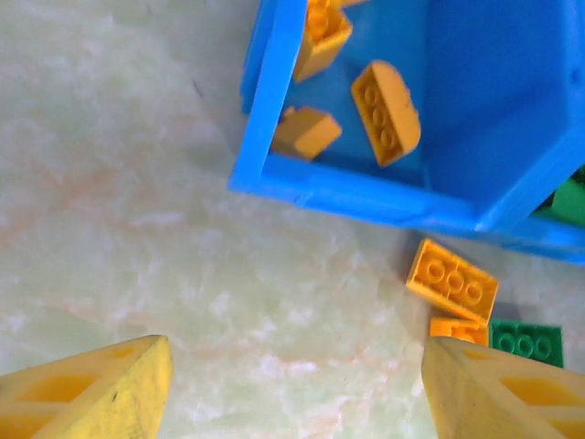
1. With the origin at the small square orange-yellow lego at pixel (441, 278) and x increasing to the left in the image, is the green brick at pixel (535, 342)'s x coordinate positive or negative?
negative
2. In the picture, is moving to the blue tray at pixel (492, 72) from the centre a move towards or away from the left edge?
away from
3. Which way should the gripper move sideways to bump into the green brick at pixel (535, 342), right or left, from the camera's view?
right
